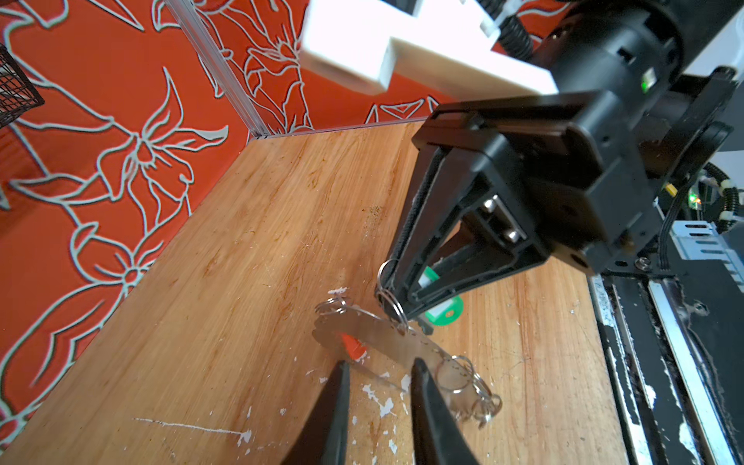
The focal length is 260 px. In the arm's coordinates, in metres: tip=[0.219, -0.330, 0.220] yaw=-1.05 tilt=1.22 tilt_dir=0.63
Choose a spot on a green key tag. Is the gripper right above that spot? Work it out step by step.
Green key tag: pixel (443, 315)
Going straight down, the gripper lands at: (439, 435)
Offset right in the image ≈ 0.025 m
Offset up in the image ≈ 0.038 m
Image right, in the arm's axes = (cos(yaw), sin(yaw)) = (cos(-1.05), sin(-1.05)) = (0.498, -0.867)
Image up, in the arm's axes = (-sin(yaw), cos(yaw)) = (0.867, 0.498)
Move = offset right × image right + offset up × image up = 0.025 × (0.498, -0.867) + 0.038 × (0.867, 0.498) = (0.045, -0.003) m
Target = tip + move = (0.219, -0.330) + (0.045, -0.003) = (0.264, -0.333) m
Length of the move = √(0.045² + (-0.003)²) = 0.045 m
Lined up (within 0.02 m)? 0.045 ≥ 0.02, so no
